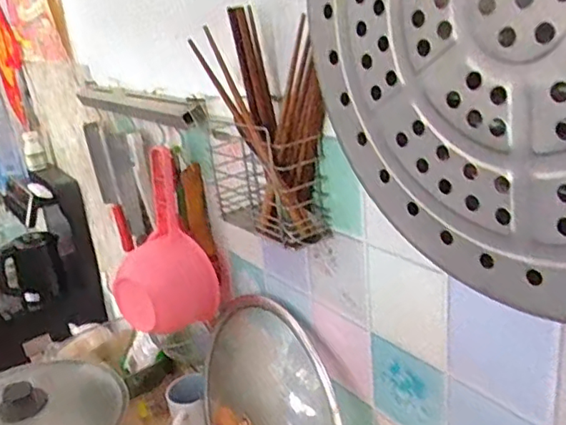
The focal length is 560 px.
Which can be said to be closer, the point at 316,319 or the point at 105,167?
the point at 316,319

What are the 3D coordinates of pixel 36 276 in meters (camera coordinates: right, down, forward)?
(-0.636, 0.165, 1.445)

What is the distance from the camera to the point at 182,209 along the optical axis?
81.5cm

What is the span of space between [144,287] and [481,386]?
1.478 feet

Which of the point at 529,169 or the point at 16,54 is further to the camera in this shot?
the point at 16,54

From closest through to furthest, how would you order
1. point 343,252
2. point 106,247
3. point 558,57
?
point 558,57
point 343,252
point 106,247

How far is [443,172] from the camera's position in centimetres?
29.6

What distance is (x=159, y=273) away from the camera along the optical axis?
0.756 metres

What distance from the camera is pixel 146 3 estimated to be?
2.703 feet

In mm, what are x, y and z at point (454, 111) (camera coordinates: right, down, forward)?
(85, -50, 278)

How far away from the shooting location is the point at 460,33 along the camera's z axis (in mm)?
264

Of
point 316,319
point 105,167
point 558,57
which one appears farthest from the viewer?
point 105,167

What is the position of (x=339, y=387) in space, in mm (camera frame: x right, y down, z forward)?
(66, 203, 651)

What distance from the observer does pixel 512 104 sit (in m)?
0.253

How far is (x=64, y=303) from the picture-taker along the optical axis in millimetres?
1460

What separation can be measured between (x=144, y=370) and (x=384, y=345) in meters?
0.647

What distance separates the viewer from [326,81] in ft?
1.148

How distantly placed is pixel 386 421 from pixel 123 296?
1.303ft

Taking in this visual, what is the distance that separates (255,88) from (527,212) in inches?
14.08

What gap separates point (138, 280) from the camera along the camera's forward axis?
748 mm

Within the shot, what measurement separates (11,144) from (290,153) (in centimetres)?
174.3

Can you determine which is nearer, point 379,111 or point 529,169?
point 529,169

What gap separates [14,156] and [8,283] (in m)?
0.732
